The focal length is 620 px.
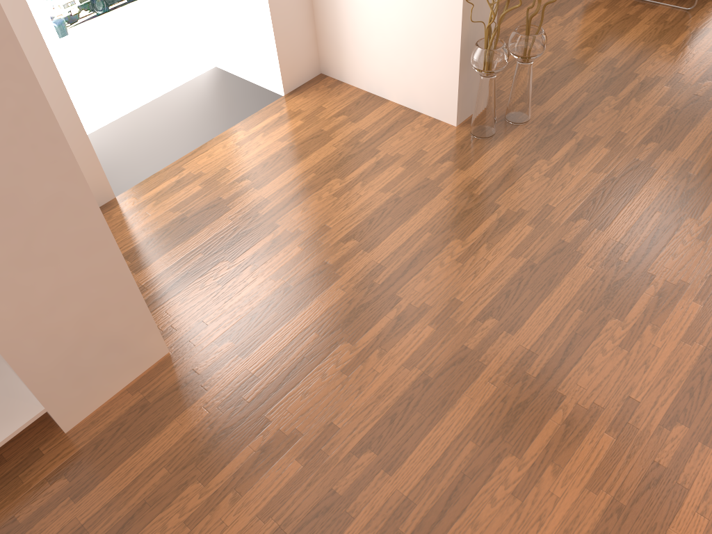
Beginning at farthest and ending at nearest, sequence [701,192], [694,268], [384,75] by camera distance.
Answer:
[384,75] → [701,192] → [694,268]

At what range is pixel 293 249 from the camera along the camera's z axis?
303 centimetres

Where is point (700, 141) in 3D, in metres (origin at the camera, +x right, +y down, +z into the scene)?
(1.89, -0.69, 3.39)

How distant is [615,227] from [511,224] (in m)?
0.49

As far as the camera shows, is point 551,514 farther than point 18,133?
Yes

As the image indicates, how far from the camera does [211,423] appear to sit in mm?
2387

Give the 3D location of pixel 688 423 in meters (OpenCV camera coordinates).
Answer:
(1.21, 0.57, 2.24)

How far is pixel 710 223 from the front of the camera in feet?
9.66

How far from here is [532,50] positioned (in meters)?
3.27

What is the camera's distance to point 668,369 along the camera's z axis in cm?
241

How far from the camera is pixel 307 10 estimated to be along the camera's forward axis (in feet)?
12.7

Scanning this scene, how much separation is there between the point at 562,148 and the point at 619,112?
0.51m

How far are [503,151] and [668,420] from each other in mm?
1730

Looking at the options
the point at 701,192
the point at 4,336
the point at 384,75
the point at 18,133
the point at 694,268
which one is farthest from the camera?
the point at 384,75

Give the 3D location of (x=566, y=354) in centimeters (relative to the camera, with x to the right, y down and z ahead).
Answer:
(85, 35, 249)

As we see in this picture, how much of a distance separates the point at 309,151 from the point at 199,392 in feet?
5.44

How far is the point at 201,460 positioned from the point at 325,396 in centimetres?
51

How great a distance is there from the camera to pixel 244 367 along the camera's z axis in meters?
2.56

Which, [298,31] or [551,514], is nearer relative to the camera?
[551,514]

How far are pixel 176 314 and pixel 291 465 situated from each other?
3.09 ft

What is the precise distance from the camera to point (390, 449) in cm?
226

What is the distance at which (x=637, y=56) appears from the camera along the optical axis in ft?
13.4

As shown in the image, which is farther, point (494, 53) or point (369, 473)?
point (494, 53)
